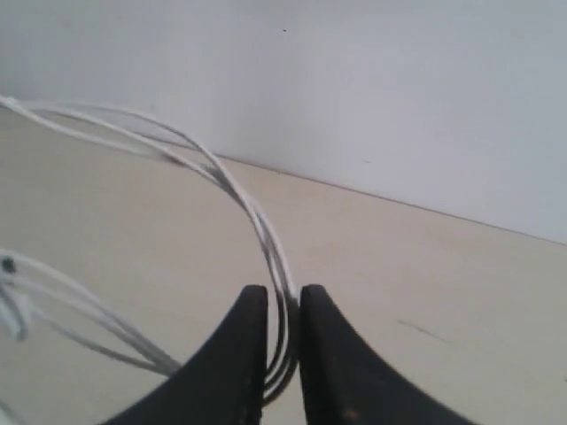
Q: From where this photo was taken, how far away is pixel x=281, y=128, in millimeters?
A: 478
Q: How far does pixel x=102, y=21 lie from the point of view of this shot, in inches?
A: 17.8
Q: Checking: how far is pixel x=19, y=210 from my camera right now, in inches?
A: 18.4
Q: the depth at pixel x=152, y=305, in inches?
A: 15.6
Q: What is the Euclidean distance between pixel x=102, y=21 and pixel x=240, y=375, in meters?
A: 0.468
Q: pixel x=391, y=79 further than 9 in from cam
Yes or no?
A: yes
